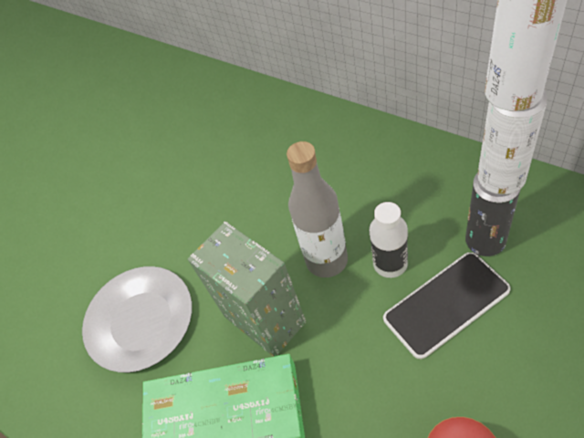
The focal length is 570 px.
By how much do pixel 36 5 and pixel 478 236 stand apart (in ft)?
3.658

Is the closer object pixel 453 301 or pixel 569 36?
pixel 569 36

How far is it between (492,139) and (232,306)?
34.2 centimetres

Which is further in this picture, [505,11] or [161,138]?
[161,138]

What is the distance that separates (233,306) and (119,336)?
8.54 inches

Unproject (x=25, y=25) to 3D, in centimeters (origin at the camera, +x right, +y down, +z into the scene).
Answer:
(-58.8, -42.7, 126.4)

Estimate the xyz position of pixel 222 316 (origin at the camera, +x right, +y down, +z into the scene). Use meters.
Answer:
(-0.095, 0.133, 0.783)

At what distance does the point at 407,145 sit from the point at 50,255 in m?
0.581

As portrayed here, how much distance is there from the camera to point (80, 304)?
0.833 meters

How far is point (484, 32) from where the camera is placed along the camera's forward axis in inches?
28.19

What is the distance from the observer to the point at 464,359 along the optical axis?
69.5 centimetres

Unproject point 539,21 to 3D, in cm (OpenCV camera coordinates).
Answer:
(19.9, -15.9, 46.1)

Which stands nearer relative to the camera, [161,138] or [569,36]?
[569,36]

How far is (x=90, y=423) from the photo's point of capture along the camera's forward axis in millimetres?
730

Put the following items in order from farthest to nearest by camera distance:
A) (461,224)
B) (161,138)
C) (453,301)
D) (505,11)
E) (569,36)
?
(161,138)
(461,224)
(453,301)
(569,36)
(505,11)

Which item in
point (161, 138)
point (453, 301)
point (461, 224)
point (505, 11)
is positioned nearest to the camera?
point (505, 11)

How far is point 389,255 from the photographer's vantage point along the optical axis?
2.377 ft

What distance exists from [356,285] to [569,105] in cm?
35.9

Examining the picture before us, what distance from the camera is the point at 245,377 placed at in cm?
68.8

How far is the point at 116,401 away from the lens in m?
0.740

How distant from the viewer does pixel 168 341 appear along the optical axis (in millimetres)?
762

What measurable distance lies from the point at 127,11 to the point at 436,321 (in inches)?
33.22

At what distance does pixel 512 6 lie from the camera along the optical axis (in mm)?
461
